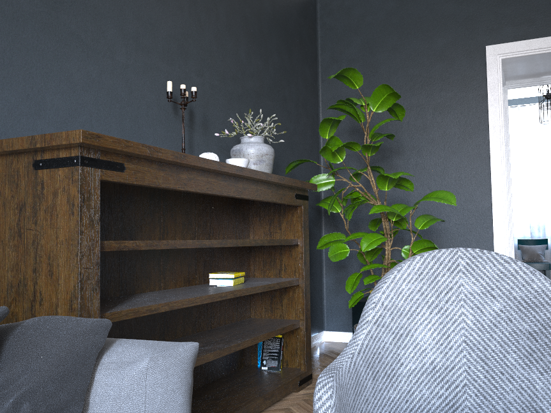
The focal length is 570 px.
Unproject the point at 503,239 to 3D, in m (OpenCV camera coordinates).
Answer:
(1.67, 0.24, 4.13)

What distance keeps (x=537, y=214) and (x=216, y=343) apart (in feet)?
22.9

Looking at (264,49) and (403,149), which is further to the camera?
(403,149)

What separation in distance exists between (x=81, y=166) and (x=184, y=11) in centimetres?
160

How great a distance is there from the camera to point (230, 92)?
344cm

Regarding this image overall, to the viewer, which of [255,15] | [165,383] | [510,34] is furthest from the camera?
[510,34]

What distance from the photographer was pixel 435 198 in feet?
10.1

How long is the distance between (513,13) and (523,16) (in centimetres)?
8

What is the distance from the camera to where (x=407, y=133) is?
4.51 m

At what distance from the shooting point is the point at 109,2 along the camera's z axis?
8.15 feet

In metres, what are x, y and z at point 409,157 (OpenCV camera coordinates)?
(1.07, -0.39, 4.49)

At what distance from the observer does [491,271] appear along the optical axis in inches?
51.8

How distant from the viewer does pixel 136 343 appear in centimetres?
136

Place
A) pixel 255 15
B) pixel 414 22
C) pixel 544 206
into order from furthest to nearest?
pixel 544 206 > pixel 414 22 > pixel 255 15

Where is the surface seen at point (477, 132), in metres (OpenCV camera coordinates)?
(1.54, -0.56, 4.28)

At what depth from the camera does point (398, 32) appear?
458cm

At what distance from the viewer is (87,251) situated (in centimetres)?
172

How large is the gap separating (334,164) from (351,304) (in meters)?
1.62

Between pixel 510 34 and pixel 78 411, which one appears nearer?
pixel 78 411

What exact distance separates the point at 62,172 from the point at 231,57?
76.7 inches

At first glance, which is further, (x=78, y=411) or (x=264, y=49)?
(x=264, y=49)

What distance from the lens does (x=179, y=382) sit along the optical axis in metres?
1.31

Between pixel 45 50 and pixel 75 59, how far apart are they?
148mm
